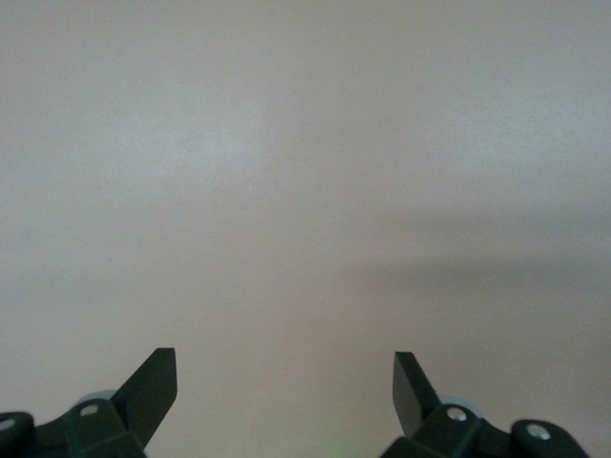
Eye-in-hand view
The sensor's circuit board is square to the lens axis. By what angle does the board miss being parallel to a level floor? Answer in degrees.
8 deg.

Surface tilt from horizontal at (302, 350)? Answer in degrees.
0 deg.

